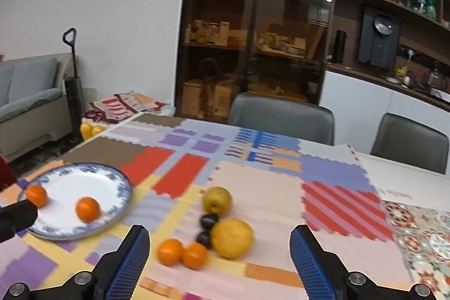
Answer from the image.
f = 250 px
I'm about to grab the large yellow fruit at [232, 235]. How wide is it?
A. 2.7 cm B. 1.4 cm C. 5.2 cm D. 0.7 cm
C

